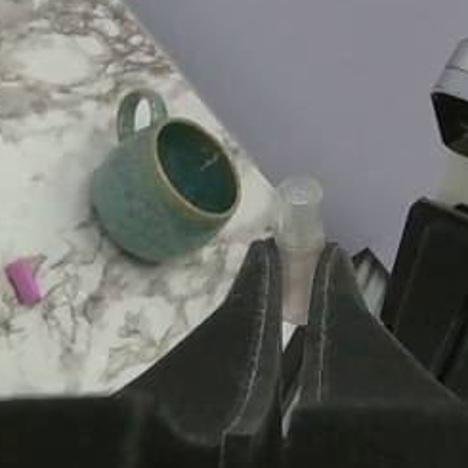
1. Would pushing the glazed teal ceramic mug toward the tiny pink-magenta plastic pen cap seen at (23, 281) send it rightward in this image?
no
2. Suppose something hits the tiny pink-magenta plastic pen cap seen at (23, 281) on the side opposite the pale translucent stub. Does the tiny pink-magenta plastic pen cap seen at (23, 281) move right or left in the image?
right
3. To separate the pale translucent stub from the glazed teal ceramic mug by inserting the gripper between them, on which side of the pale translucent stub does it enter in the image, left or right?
left
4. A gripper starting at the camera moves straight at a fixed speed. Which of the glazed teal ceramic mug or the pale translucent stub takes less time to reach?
the pale translucent stub
